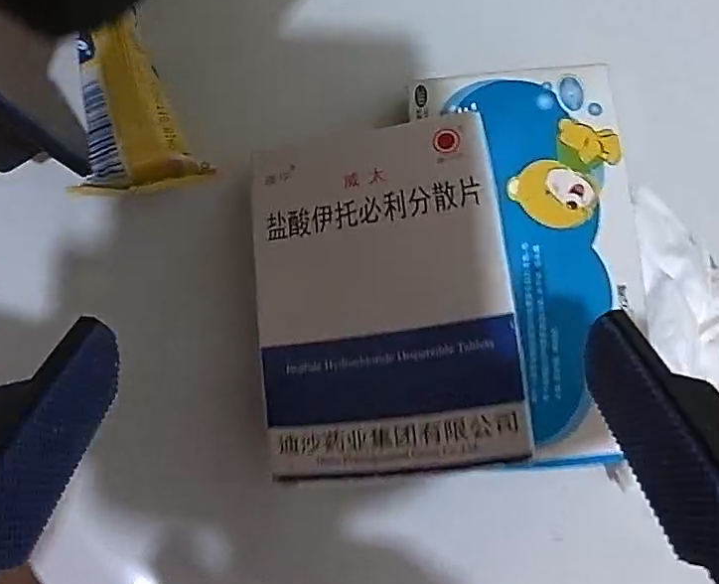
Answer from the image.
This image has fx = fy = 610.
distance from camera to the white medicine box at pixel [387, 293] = 14.3 centimetres
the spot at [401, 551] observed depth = 16.4 centimetres
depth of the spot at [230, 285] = 16.6 centimetres
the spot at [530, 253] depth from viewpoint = 15.3 centimetres
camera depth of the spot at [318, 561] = 15.8 centimetres
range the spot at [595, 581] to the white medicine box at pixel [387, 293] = 12.5 centimetres
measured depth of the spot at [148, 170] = 14.4 centimetres
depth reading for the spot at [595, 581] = 17.5 centimetres
